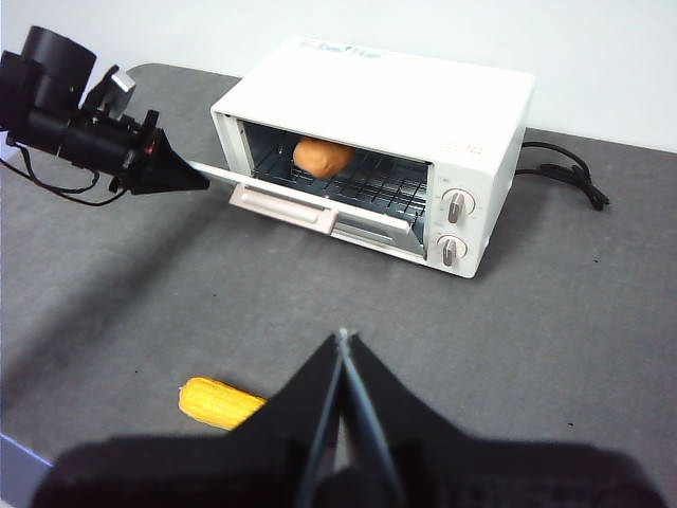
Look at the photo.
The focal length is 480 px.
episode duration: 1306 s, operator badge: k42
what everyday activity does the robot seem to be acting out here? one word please cooking
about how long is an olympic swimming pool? about 50 metres
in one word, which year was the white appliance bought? unknown
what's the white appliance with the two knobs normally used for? toasting or baking food
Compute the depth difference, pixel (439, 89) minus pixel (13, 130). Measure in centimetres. Approximately 11.7 cm.
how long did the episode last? 1306 seconds
